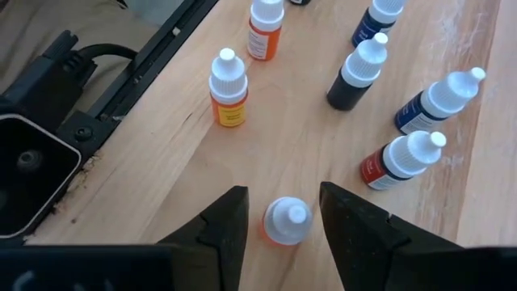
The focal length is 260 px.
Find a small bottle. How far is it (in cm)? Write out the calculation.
Position in the image: (440, 101)
Opposite edges: (432, 85), (450, 115)
Apparent span = √((450 - 432)² + (115 - 85)²) = 35 px
Real span ≈ 1.7 cm
Distance = focal length × real span / apparent span = 260 × 1.7 / 35 = 12.6 cm
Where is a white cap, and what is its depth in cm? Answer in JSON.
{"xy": [287, 217], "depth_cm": 8.8}
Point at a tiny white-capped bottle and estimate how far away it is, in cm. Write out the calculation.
Position in the image: (359, 72)
Opposite edges: (331, 105), (387, 36)
Apparent span = √((387 - 331)² + (105 - 36)²) = 89 px
Real span ≈ 4.6 cm
Distance = focal length × real span / apparent span = 260 × 4.6 / 89 = 13.4 cm
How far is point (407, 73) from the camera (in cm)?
16.8
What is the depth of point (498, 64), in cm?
17.7
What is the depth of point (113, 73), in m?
0.152
